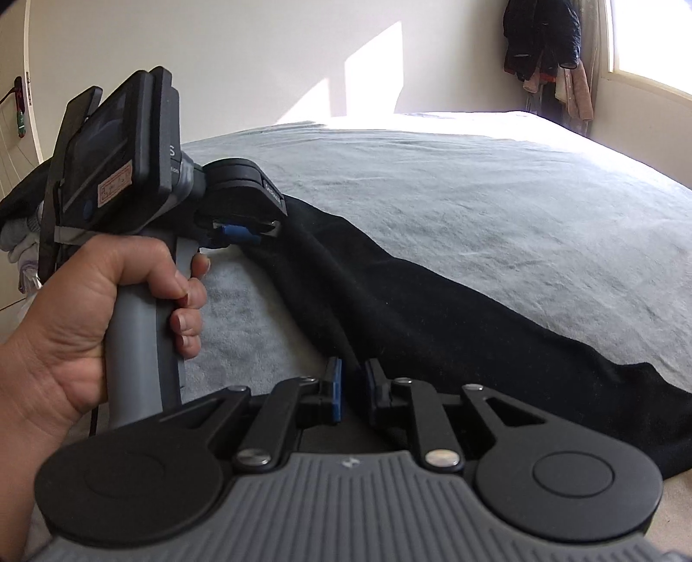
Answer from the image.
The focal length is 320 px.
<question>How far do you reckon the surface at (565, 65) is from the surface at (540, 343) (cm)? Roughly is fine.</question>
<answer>224cm</answer>
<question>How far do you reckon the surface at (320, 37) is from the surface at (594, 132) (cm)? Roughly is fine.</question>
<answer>193cm</answer>
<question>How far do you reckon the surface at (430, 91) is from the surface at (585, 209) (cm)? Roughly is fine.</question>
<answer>169cm</answer>
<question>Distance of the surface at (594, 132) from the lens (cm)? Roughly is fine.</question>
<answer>159cm</answer>
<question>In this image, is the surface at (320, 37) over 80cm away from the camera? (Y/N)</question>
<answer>Y</answer>
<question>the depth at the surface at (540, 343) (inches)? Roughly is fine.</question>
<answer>7in</answer>
